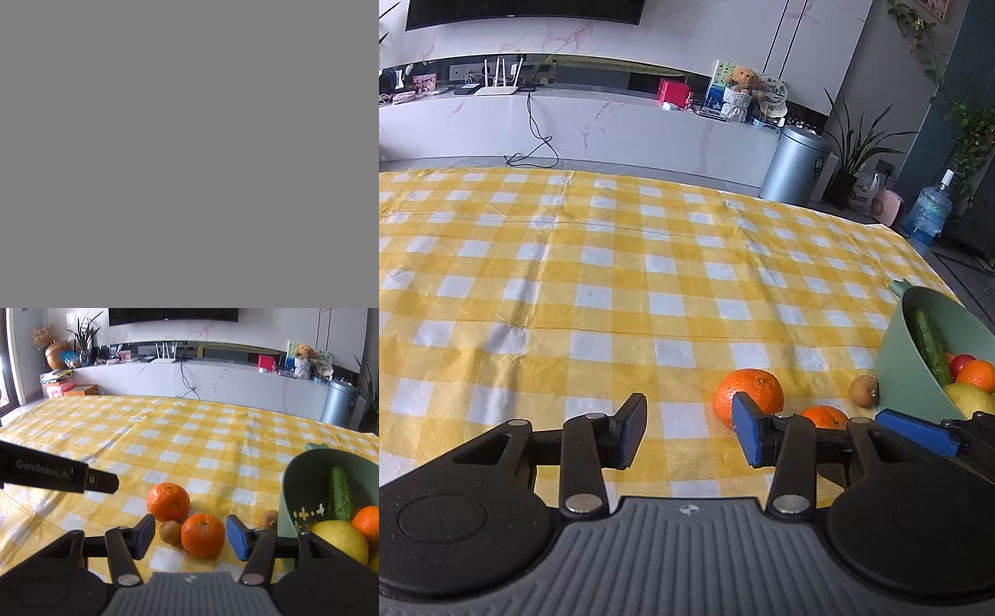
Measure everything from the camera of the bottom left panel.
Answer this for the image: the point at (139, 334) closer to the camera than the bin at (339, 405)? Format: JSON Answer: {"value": false}
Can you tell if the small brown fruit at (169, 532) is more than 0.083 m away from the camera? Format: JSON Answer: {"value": true}
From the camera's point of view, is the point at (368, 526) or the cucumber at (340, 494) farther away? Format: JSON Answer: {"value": "cucumber at (340, 494)"}
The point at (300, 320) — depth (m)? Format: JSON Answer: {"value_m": 1.302}
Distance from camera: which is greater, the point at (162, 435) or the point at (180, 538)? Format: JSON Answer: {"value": "point at (162, 435)"}
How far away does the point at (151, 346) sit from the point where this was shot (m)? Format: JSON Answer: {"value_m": 1.793}
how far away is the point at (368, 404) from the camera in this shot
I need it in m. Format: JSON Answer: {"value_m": 1.345}
